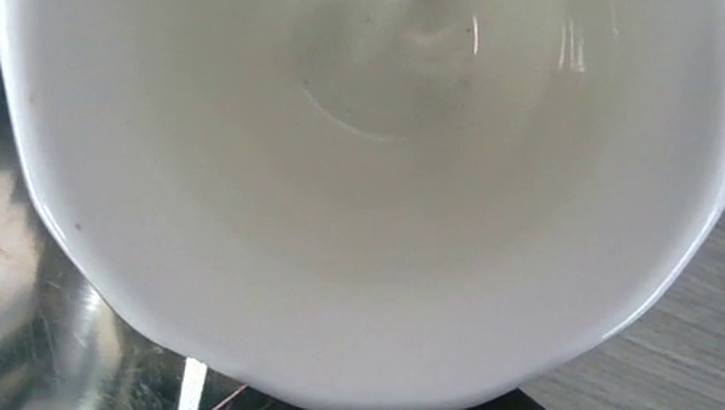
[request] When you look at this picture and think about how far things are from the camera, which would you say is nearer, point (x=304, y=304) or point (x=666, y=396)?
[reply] Point (x=304, y=304).
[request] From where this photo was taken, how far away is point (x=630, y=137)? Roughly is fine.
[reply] 0.08 metres.
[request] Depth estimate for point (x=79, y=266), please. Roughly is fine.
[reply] 0.08 metres.
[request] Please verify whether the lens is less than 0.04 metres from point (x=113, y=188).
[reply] No.
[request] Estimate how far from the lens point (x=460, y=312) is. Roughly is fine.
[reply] 0.09 metres.
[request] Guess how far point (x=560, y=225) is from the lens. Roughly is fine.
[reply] 0.08 metres.
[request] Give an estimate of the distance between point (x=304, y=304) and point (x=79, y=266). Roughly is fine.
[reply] 0.03 metres.
